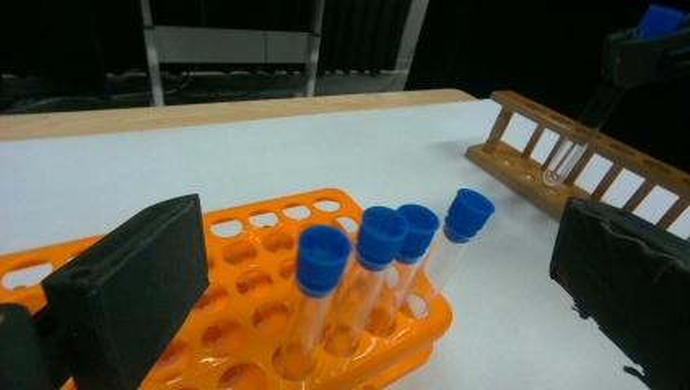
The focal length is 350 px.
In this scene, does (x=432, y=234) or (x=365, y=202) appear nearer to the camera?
(x=432, y=234)

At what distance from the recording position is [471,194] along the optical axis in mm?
148

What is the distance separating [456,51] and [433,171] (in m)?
1.15

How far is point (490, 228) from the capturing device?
331mm

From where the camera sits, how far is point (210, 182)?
0.31 meters

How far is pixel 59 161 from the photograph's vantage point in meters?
0.30

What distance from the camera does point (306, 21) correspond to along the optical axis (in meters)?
2.12

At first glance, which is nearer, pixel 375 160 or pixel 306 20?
pixel 375 160

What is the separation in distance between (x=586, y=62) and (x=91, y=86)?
5.740ft

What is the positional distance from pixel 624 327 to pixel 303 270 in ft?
0.24

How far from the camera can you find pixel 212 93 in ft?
6.21

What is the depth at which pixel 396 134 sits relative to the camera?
0.46m

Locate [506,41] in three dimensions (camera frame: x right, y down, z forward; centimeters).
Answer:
(53.6, -51.2, 116.4)

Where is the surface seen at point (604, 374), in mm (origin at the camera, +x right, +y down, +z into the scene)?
(167, 115, 225)

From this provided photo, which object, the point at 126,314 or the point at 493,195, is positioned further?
the point at 493,195

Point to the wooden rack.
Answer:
(575, 174)

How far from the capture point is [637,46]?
0.18m

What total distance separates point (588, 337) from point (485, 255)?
0.09m
